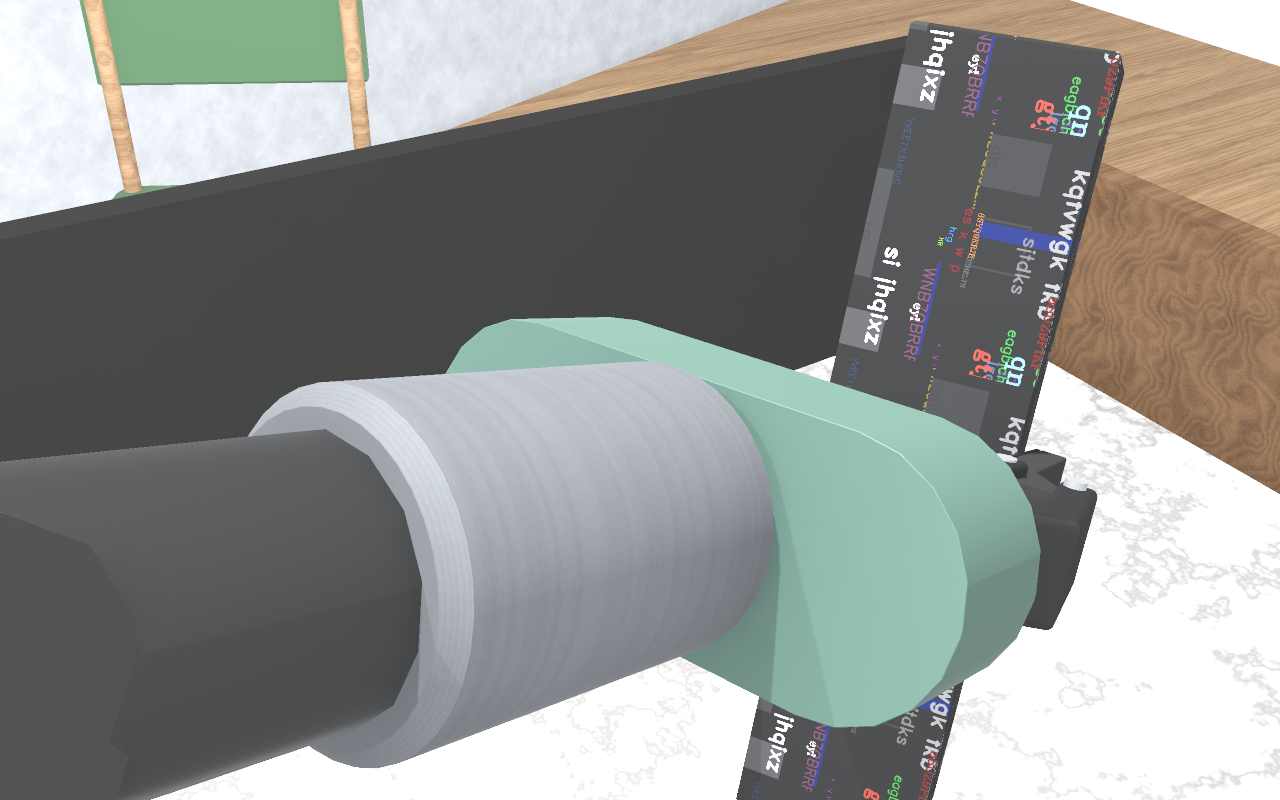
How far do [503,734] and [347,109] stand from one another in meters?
2.899

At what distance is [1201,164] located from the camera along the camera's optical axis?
11.479 ft

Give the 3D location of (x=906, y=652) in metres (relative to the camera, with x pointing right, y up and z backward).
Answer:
(0.041, -0.039, -0.197)

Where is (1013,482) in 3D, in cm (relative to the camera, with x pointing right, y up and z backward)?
(6.3, -1.4, -21.4)

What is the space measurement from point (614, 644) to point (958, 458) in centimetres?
6.6

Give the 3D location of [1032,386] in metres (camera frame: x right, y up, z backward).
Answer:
(0.086, 0.003, -0.279)

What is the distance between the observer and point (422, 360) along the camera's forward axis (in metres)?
0.795

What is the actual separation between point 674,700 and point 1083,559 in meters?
0.265

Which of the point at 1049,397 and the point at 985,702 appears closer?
the point at 985,702

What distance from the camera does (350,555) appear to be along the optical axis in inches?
5.83

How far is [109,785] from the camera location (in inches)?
4.96

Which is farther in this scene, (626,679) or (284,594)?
(626,679)

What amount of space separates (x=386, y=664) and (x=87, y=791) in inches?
1.49

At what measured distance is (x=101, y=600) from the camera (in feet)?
0.389

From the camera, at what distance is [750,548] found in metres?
0.203

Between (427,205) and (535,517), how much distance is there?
1.982 feet

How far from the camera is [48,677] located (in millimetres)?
114

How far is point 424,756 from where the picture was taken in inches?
23.63

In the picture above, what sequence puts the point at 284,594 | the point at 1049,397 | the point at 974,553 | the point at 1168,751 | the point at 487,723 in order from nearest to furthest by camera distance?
1. the point at 284,594
2. the point at 487,723
3. the point at 974,553
4. the point at 1168,751
5. the point at 1049,397

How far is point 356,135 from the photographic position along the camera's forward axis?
2078mm

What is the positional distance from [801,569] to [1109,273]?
71.2cm

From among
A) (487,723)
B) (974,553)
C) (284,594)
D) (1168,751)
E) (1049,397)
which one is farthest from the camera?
(1049,397)

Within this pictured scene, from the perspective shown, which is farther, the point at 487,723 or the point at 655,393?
the point at 655,393
